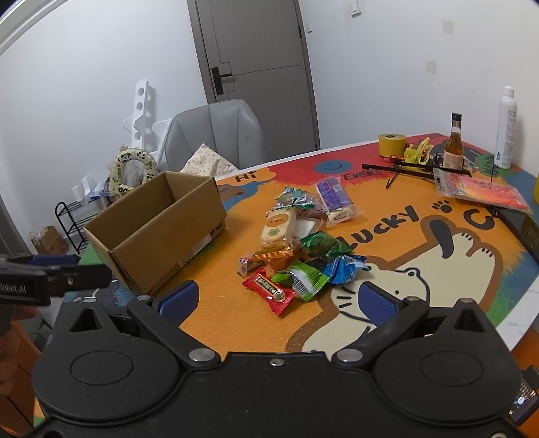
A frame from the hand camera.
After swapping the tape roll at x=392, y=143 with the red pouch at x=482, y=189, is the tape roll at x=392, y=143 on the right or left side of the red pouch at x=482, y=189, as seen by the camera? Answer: Right
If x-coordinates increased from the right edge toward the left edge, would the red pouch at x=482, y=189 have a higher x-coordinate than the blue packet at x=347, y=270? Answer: No
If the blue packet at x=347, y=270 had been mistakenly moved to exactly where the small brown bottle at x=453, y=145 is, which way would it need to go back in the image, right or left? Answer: Left
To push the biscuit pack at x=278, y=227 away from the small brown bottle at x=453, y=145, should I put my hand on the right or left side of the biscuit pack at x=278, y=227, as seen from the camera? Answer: Right
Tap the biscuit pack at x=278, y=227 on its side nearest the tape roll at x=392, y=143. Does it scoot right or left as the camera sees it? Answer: Left
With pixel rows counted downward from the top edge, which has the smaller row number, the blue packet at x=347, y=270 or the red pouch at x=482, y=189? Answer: The red pouch
